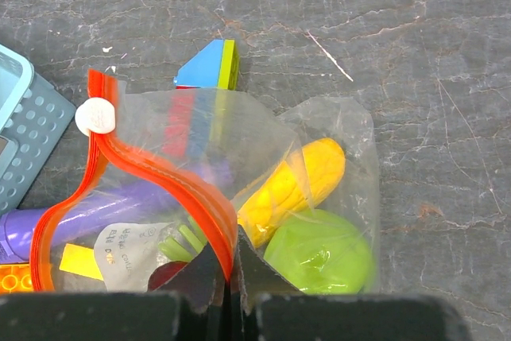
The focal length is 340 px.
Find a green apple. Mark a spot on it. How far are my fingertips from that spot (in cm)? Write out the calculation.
Where the fingertips would meet: at (229, 230), depth: about 15.0 cm
Green apple: at (317, 252), depth: about 25.4 cm
Forward = object depth - fingertip depth = 25.4 - 15.0 = 10.4 cm
Right of the fingertips: about 6.4 cm
Down from the fingertips: about 2.8 cm
Straight-line distance = sqrt(forward^2 + right^2 + down^2) = sqrt(10.4^2 + 6.4^2 + 2.8^2) = 12.5 cm
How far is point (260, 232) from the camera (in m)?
0.27
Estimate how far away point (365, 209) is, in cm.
29.1
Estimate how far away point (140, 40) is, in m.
0.36
